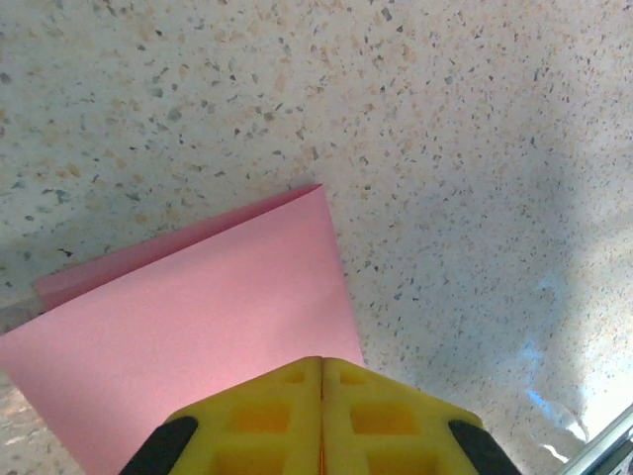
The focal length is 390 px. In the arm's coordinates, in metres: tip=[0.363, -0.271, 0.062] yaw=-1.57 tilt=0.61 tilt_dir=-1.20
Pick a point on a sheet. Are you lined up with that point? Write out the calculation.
Sheet: at (237, 307)
Where the gripper would land if it went straight down: (243, 304)
Offset right in the picture ≈ -0.002 m
Offset up in the picture ≈ -0.001 m
Picture right, in the arm's axes = (cos(yaw), sin(yaw)) = (cos(-1.57), sin(-1.57)) = (0.001, -1.000)
Picture up, in the arm's axes = (-sin(yaw), cos(yaw)) = (1.000, 0.001)
Move = offset right × picture right + offset up × picture up = -0.002 × (0.001, -1.000) + (-0.001) × (1.000, 0.001) = (-0.001, 0.002) m
Goal = tip + move = (0.363, -0.271) + (-0.001, 0.002) = (0.362, -0.269) m
Distance to move = √((-0.001)² + 0.002²) = 0.002 m
Lined up (within 0.02 m)? 0.002 < 0.02, so yes
